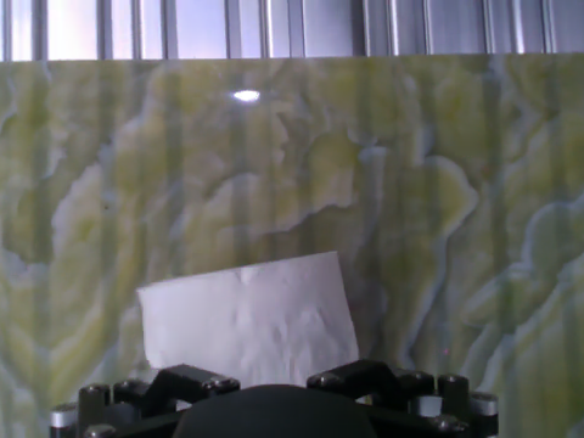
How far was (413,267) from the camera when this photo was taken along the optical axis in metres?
0.341

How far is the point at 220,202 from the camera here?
1.107 ft

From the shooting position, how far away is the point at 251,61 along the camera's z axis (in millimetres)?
345

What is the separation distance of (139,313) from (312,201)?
0.409ft

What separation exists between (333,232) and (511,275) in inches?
4.45

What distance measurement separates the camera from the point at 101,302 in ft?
1.080

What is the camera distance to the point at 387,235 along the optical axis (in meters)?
0.341

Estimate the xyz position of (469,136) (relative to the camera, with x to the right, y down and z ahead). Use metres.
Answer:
(0.112, -0.052, 0.349)

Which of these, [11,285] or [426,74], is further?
[426,74]

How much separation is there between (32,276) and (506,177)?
0.975ft

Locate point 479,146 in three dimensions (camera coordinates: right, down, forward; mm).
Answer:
(118, -46, 349)

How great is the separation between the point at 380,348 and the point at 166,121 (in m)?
0.192

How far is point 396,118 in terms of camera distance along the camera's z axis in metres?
0.347

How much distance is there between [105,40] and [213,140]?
0.093m

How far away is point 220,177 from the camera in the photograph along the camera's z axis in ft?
1.111

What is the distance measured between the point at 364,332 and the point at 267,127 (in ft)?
0.460

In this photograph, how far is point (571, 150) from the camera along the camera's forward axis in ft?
1.154

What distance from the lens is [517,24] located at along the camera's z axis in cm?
35.8

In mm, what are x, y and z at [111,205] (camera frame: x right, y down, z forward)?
(-110, -9, 334)
